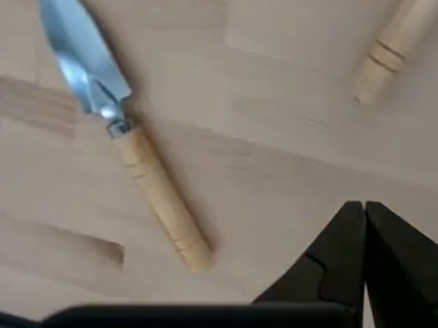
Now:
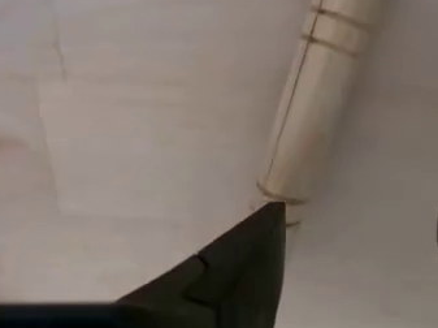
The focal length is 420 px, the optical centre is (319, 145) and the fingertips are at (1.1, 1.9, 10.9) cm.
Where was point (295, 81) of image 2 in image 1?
out of view
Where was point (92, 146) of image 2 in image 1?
out of view
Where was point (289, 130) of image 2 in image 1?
[415, 9]
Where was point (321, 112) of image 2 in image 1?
[434, 2]
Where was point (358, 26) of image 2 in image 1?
out of view
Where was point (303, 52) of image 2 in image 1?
out of view
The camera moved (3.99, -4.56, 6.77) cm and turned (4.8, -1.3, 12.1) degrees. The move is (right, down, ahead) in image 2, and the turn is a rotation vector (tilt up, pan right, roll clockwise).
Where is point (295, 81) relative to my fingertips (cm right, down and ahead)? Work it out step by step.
In image 1: out of view, so can't triangulate
Estimated depth ≈ 11.3 cm
Right of the camera = (x - centre x) * depth / focal length = (295 - 319) * 11.3 / 420 = -0.6 cm
Down from the camera = (y - centre y) * depth / focal length = (81 - 145) * 11.3 / 420 = -1.7 cm
From the fingertips = (right, down, depth) - fingertips = (-0.6, -1.7, 11.3) - (1.1, 1.9, 10.9) = (-1.7, -3.6, 0.4) cm
Between the fingers? no
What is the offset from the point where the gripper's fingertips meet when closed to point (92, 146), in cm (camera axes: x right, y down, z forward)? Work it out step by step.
In image 1: out of view, so can't triangulate
Estimated depth ≈ 13.4 cm
Right of the camera = (x - centre x) * depth / focal length = (92 - 319) * 13.4 / 420 = -7.2 cm
Down from the camera = (y - centre y) * depth / focal length = (146 - 145) * 13.4 / 420 = 0.0 cm
From the fingertips = (right, down, depth) - fingertips = (-7.2, 0.0, 13.4) - (1.1, 1.9, 10.9) = (-8.3, -1.9, 2.5) cm
Between the fingers? no
